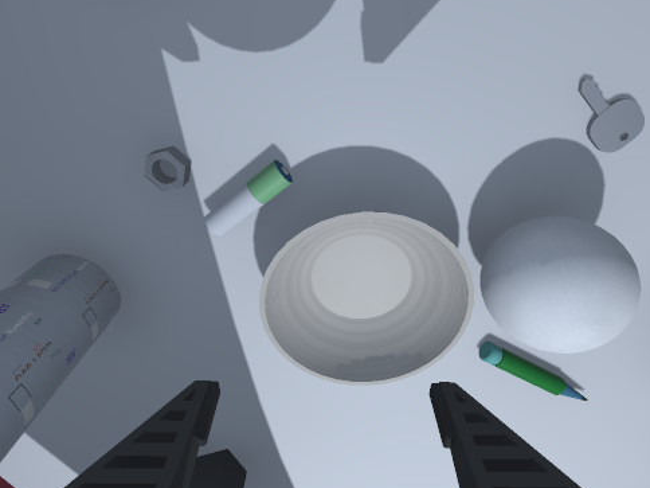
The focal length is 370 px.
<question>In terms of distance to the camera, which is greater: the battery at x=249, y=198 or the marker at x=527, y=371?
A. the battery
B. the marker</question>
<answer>B. the marker</answer>
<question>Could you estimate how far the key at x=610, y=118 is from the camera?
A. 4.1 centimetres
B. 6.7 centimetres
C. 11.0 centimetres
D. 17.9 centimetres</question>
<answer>D. 17.9 centimetres</answer>
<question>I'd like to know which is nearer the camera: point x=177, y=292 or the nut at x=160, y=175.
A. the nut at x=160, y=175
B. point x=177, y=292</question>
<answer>A. the nut at x=160, y=175</answer>
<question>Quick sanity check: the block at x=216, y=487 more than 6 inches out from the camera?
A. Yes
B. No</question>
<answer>A. Yes</answer>
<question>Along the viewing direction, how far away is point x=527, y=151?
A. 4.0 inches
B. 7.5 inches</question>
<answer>B. 7.5 inches</answer>
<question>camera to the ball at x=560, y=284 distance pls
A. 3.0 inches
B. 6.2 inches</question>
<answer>B. 6.2 inches</answer>
